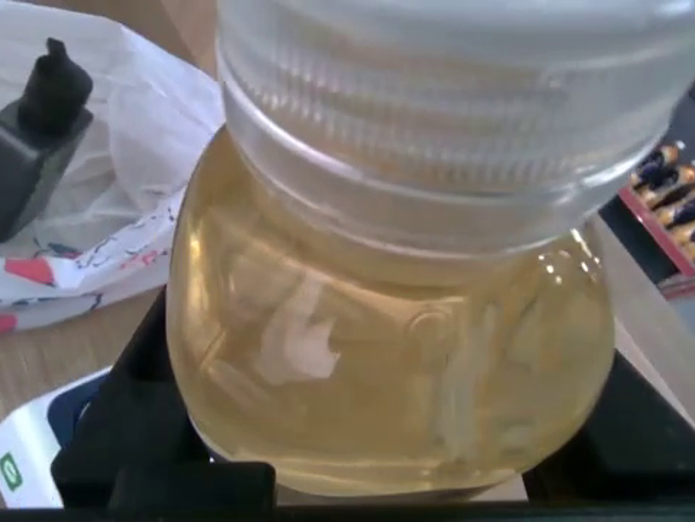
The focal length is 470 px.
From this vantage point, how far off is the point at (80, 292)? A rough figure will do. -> 24 centimeters.
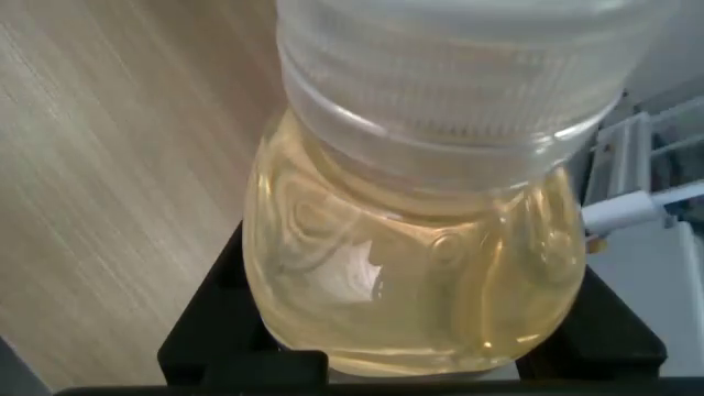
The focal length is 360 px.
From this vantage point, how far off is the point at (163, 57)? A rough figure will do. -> 42 centimeters.
